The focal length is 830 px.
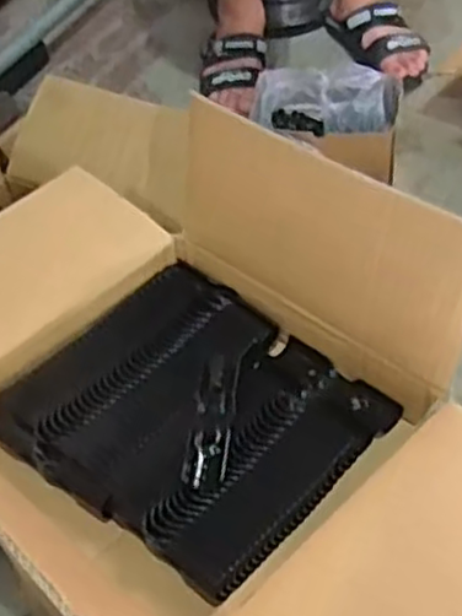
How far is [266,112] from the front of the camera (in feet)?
4.15

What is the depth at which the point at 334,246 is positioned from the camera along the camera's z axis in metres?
0.65

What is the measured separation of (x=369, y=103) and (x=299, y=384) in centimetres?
59.6

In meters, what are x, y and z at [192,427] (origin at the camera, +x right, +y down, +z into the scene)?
(-0.030, 0.095, 0.654)

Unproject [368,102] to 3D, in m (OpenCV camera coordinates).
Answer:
(0.193, -0.285, 1.183)

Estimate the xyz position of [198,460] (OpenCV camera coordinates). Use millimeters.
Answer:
(-25, 118, 634)

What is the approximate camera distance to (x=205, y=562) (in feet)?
1.90

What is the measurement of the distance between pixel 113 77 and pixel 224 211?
0.80 metres

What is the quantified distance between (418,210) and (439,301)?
0.07 metres

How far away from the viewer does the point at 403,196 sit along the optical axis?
0.59 metres

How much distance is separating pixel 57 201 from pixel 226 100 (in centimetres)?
59.0

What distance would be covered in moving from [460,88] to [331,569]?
3.481ft

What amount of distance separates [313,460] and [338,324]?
4.90 inches

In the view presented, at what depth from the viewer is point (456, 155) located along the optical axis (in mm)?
1258

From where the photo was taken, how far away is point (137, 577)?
0.62 meters

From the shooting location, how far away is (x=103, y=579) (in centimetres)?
58.4

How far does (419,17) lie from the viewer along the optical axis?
59.19 inches

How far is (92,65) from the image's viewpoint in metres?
1.48
